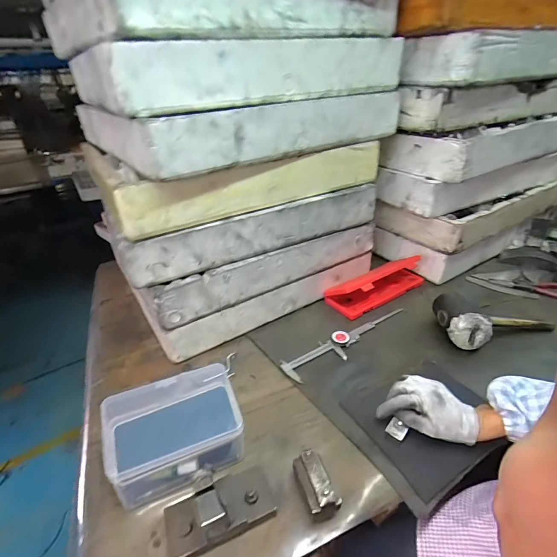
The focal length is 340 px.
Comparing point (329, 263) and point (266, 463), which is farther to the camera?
point (329, 263)

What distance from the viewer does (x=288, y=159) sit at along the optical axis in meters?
0.615

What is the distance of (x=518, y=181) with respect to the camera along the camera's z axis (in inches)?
36.03

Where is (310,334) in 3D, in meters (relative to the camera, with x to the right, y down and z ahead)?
(0.073, 0.128, 0.771)

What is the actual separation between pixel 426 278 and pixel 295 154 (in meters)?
0.515

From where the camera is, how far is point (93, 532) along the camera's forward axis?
431 millimetres

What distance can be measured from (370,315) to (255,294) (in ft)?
0.914

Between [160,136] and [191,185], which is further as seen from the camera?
[191,185]

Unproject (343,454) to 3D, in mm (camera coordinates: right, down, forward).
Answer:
(98, 264, 502)

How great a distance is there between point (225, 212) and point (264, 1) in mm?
320

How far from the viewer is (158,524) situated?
16.91 inches

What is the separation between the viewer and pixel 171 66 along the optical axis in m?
0.456

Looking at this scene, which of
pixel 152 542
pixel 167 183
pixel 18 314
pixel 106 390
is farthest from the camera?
pixel 18 314

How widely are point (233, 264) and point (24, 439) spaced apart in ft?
4.779

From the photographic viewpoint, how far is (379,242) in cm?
102.5

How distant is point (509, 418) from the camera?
0.456m

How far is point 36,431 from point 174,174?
60.89 inches

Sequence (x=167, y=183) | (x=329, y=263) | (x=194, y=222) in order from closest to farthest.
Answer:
1. (x=167, y=183)
2. (x=194, y=222)
3. (x=329, y=263)

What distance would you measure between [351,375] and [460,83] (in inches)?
24.22

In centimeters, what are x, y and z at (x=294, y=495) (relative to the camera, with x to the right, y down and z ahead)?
(2.2, 29.3, 45.3)

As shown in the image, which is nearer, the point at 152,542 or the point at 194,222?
the point at 152,542

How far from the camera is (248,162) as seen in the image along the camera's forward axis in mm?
563

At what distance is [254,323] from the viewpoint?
29.15 inches
